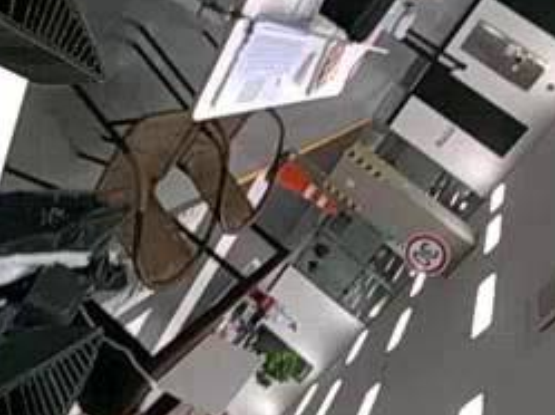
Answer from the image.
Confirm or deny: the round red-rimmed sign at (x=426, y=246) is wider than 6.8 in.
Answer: yes
